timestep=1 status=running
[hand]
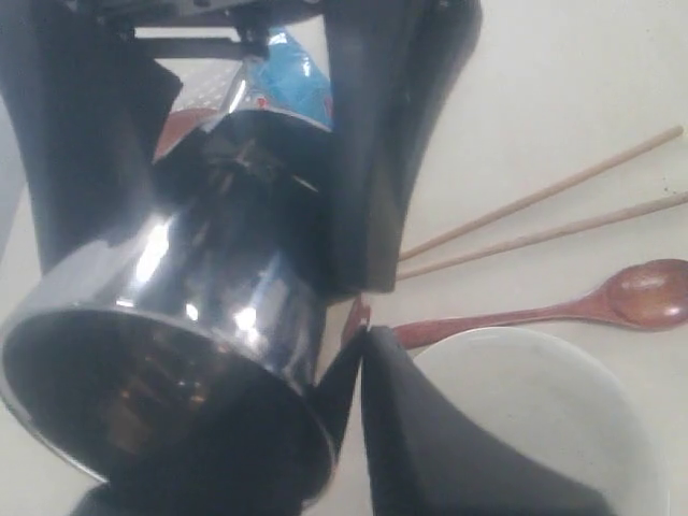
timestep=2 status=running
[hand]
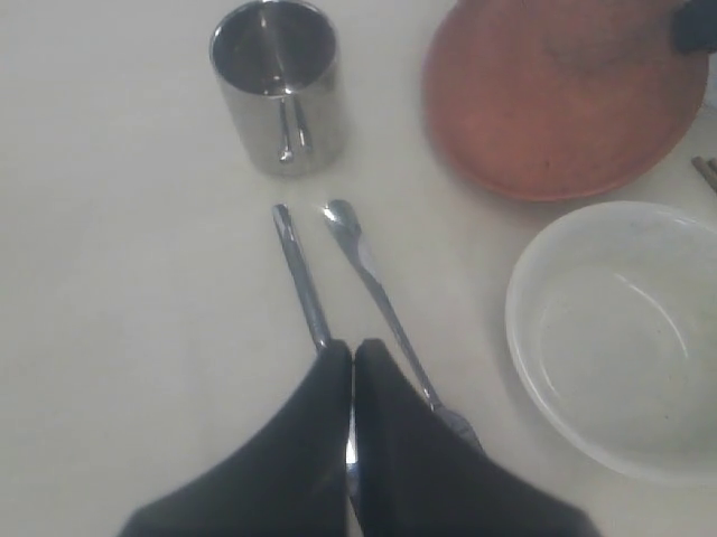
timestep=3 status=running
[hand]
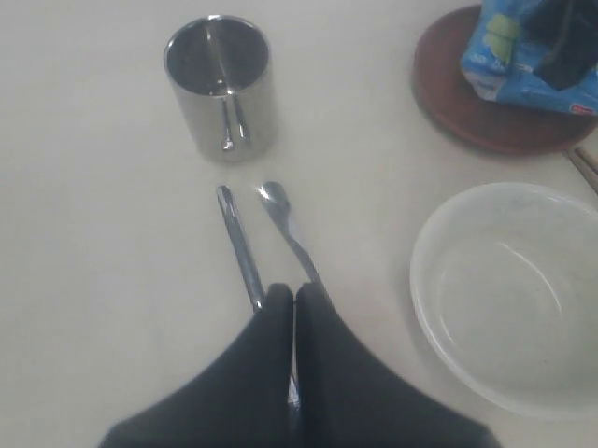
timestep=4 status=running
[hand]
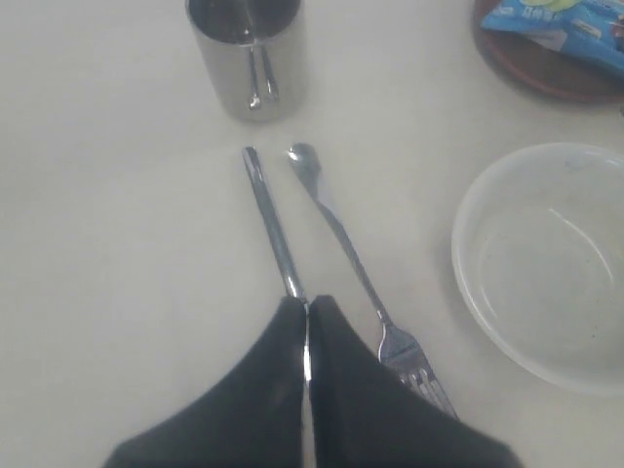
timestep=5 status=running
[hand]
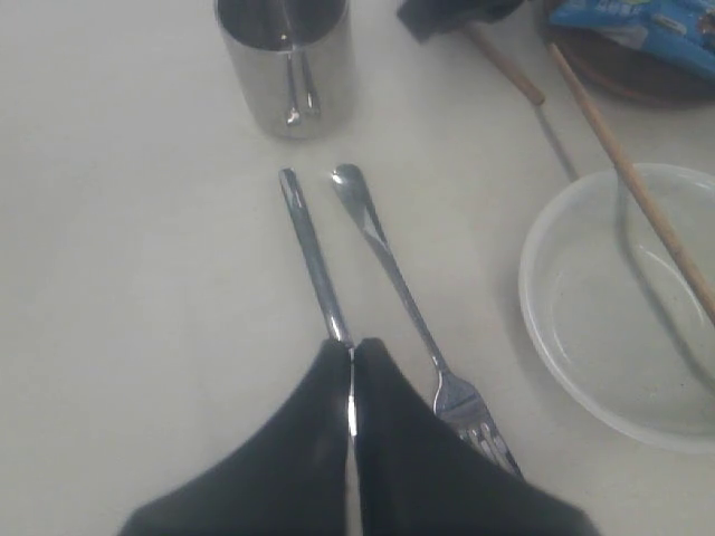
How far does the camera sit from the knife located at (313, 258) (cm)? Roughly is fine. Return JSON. {"answer_cm": 31}
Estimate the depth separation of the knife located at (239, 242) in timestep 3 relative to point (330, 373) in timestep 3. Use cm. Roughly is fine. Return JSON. {"answer_cm": 24}
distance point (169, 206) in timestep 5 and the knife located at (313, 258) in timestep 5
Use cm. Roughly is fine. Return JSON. {"answer_cm": 10}
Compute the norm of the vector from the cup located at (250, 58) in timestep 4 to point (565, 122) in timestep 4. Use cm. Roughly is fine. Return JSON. {"answer_cm": 22}
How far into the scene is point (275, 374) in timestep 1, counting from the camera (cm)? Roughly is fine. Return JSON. {"answer_cm": 9}
